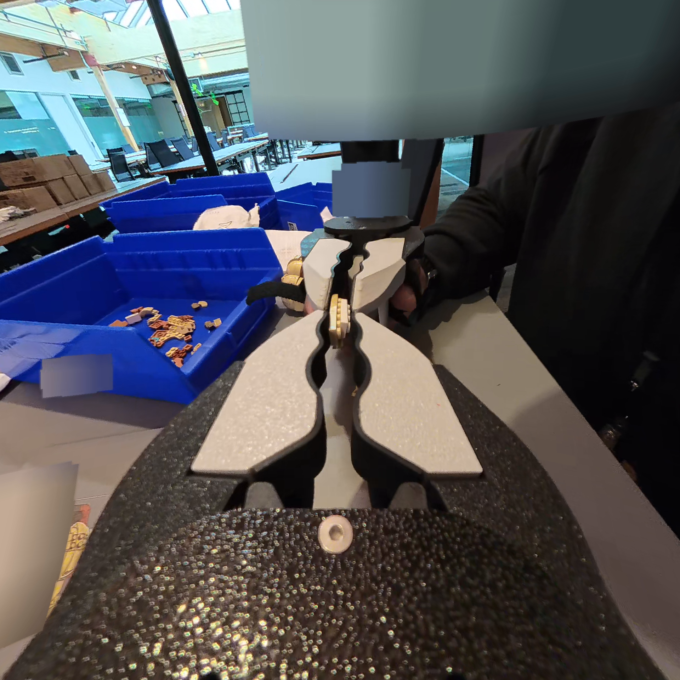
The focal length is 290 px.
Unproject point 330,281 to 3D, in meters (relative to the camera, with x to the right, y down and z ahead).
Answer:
(-0.005, -0.033, 0.160)

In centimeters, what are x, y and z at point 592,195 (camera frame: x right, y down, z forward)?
(20.9, -12.0, 23.6)

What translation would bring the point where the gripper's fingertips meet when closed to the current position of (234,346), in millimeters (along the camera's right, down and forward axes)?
(-106, 18, 147)

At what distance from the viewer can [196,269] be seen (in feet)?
1.344

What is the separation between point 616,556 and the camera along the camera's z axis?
15.4cm

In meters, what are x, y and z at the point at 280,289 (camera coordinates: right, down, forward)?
(-0.048, -0.041, 0.233)

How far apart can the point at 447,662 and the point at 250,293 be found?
9.53 inches

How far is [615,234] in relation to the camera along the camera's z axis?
219 millimetres

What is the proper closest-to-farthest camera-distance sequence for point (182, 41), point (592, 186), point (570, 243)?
1. point (592, 186)
2. point (570, 243)
3. point (182, 41)

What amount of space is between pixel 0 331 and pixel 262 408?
32.6 centimetres

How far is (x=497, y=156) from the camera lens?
0.711 meters

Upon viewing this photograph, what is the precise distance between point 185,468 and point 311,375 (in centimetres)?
4.3

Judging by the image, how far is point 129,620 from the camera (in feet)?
0.131

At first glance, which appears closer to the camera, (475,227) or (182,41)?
(475,227)

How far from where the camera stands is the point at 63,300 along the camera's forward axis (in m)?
0.385

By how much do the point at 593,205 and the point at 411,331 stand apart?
0.617 feet

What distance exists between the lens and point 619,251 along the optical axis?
0.214 m

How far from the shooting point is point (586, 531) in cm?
16.4

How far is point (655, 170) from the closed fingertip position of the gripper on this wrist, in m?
0.245

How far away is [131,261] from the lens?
43.2 centimetres

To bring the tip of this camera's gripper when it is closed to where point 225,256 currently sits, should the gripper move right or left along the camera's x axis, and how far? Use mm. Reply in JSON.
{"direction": "left", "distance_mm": 154}

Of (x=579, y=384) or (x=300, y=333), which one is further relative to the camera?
(x=579, y=384)

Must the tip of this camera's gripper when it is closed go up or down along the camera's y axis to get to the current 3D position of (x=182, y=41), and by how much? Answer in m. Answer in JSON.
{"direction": "up", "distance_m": 4.834}

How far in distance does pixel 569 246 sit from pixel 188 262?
45.1cm

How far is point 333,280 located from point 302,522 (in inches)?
5.11

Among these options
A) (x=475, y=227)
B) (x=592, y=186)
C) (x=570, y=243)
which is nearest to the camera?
(x=592, y=186)

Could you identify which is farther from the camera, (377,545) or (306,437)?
(306,437)
